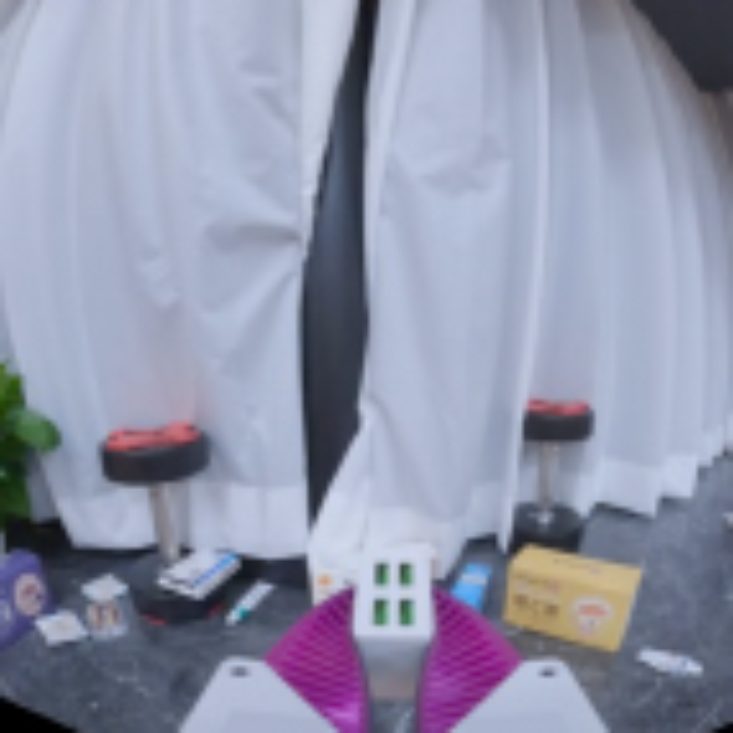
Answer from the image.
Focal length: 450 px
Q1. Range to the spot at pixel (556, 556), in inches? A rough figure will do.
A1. About 20 inches

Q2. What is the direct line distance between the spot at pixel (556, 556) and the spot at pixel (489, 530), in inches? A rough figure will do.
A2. About 10 inches

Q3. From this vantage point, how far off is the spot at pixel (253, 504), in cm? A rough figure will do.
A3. About 63 centimetres

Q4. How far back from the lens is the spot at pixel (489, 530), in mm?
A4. About 759 millimetres

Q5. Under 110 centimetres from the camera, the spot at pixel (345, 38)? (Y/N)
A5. Y

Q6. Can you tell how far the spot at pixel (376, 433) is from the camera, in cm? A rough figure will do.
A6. About 63 centimetres

